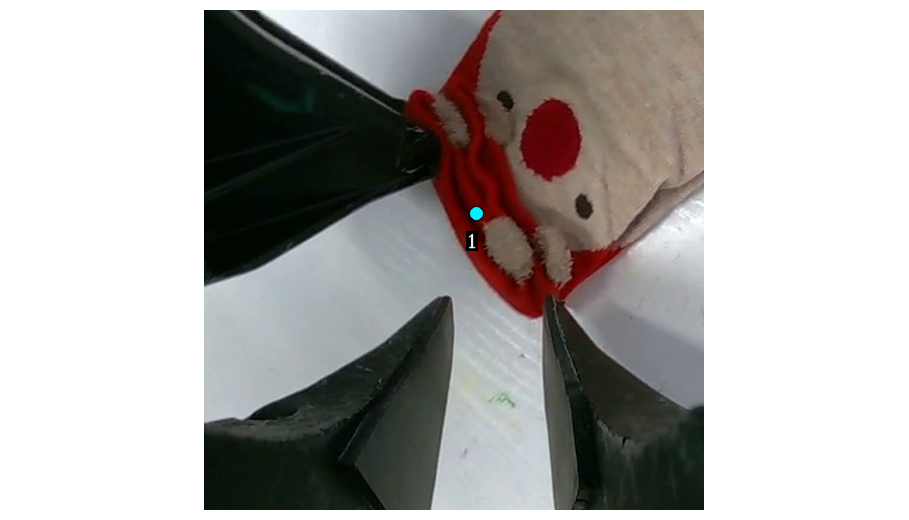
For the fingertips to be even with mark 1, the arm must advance 34 mm.
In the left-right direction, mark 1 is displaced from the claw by 7 mm to the left.
